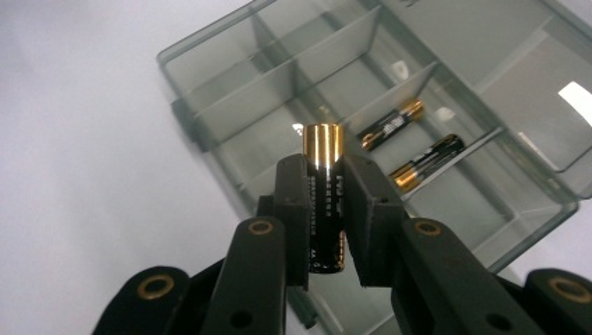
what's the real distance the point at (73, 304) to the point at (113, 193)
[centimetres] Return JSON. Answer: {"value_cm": 7}
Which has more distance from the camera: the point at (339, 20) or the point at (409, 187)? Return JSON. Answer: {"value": "point at (339, 20)"}
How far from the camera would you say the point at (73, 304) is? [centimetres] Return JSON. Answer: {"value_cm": 18}
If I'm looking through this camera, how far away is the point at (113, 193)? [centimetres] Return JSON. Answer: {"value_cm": 20}
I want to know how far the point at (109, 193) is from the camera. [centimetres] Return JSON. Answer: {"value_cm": 20}
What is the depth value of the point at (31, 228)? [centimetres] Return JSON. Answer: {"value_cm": 19}
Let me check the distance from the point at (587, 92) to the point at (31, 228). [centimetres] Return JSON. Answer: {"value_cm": 37}
